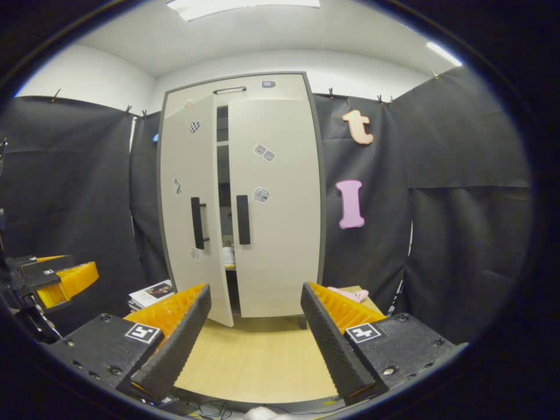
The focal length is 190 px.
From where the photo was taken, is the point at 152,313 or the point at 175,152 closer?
the point at 152,313

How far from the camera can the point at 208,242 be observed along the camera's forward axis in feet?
1.436

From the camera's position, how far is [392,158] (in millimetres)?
1027

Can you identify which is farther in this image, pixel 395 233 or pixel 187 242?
pixel 395 233

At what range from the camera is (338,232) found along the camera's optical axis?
110.3 cm

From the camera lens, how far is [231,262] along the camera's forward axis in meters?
0.547

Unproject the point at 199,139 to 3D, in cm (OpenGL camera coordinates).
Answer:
(-20.1, 20.9, -41.9)

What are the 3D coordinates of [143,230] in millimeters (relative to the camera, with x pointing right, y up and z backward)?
(-924, -154, -1022)

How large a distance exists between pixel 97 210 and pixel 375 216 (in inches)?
65.97

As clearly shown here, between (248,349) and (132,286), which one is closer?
(248,349)

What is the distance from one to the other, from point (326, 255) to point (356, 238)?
0.734ft

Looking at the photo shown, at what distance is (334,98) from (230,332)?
63.38 inches

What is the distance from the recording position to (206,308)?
0.395ft

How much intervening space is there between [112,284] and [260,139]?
1235 millimetres

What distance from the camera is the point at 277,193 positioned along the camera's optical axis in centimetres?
50.8

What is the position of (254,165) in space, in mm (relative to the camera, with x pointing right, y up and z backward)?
(-67, 135, -488)

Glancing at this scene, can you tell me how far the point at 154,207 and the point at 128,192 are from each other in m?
0.236

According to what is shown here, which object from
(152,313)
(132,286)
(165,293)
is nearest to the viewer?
(152,313)

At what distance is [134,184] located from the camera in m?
0.979

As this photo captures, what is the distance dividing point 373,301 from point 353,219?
2.459ft

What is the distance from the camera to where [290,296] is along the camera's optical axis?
0.551 meters

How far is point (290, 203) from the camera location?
51.7 cm

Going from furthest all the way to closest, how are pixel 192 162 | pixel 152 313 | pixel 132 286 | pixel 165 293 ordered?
1. pixel 132 286
2. pixel 165 293
3. pixel 192 162
4. pixel 152 313
